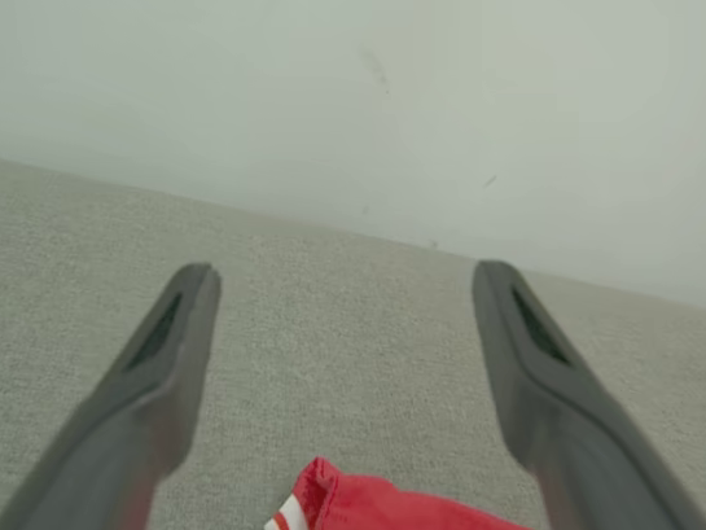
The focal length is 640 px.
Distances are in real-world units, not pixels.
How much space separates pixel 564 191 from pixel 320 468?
0.542 meters

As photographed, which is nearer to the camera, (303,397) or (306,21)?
(303,397)

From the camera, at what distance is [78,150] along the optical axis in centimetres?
60.6

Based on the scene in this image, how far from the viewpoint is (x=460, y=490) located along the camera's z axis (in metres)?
0.285

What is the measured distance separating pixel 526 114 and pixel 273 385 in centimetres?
45.8

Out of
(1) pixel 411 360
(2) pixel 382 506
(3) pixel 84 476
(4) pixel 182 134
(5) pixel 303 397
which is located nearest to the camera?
(3) pixel 84 476

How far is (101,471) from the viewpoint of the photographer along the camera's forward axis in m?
0.072

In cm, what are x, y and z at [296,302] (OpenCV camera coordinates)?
(-3.3, 2.1, 36.1)

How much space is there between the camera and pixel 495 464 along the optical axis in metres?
0.303

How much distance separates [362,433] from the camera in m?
0.293

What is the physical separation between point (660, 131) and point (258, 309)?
53.2 cm

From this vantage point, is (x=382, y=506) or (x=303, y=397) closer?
(x=382, y=506)

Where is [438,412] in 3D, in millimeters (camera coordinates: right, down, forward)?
(40, 70, 321)

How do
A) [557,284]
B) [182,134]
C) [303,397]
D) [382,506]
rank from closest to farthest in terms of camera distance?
[382,506] < [303,397] < [557,284] < [182,134]

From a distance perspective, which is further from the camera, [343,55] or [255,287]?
[343,55]

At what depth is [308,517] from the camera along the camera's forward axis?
23.6 centimetres

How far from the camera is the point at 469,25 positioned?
1.924 feet

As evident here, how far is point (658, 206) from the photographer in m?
0.737

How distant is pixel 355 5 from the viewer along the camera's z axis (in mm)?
561

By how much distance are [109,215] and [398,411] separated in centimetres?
21.0

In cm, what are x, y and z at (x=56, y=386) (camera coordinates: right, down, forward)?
(-12.1, 5.0, 26.2)

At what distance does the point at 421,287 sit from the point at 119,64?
1.160ft

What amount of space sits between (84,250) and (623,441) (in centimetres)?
32.5
